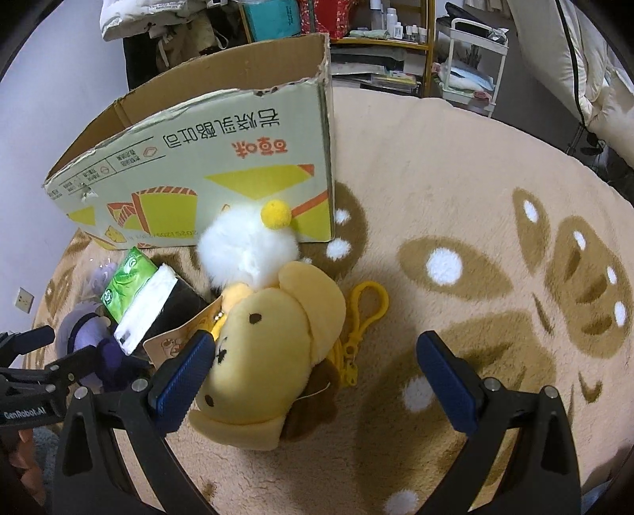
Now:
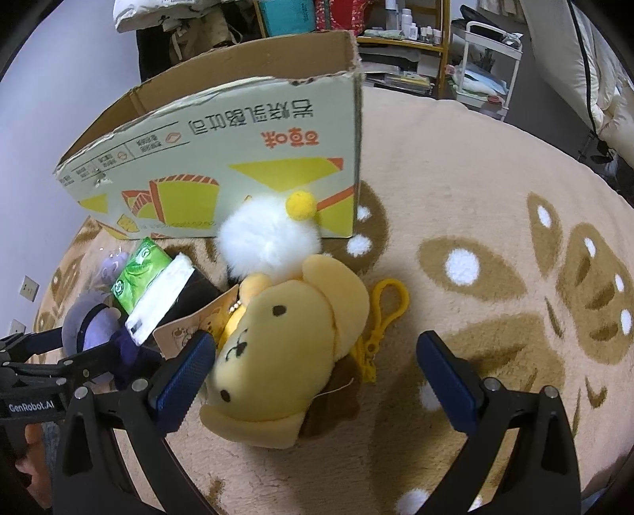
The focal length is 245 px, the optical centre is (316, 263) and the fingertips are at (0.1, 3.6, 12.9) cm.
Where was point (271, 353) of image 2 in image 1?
[250, 360]
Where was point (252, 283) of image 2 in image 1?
[232, 293]
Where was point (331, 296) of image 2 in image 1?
[305, 303]
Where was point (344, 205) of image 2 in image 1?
[319, 210]
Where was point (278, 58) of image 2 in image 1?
[256, 65]
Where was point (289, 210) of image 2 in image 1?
[264, 220]
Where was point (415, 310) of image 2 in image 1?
[395, 312]
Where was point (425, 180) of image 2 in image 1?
[407, 180]
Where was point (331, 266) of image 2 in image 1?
[307, 273]
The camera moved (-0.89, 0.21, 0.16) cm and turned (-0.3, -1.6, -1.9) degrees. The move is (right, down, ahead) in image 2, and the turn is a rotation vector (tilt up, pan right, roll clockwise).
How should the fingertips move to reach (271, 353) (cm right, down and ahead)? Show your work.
In image 1: (250, 360)
Lens distortion: too large to triangulate
Depth by eye ~ 9.4 cm
Right of the camera ~ -1.8 cm
Down from the camera ~ 3.7 cm
Offset = (right, down, depth) - fingertips = (-1.8, 3.7, 9.4) - (0.1, 3.6, 12.9) = (-1.9, 0.1, -3.5) cm
Between the fingers? maybe
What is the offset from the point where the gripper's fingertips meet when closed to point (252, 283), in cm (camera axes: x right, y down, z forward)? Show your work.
In image 1: (232, 293)
Lens distortion: too large to triangulate
Depth by eye ~ 11.5 cm
Right of the camera = (x - centre x) * depth / focal length = (252 - 316) * 11.5 / 245 = -3.0 cm
Down from the camera = (y - centre y) * depth / focal length = (283 - 263) * 11.5 / 245 = 0.9 cm
Offset = (right, down, depth) - fingertips = (-3.0, 0.9, 11.5) - (0.1, 3.6, 12.9) = (-3.1, -2.7, -1.4) cm
Between the fingers? no
